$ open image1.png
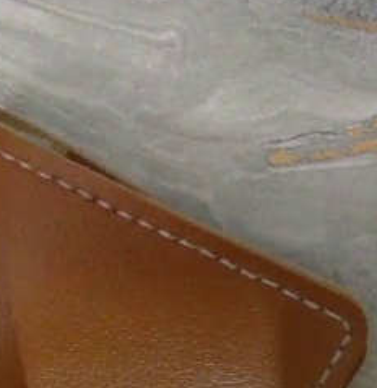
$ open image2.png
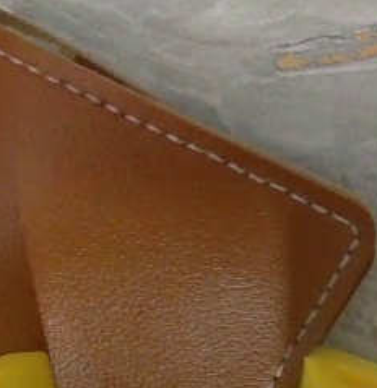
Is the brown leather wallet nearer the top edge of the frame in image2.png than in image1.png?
yes
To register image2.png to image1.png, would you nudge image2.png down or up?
down
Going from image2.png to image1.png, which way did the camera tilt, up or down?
up
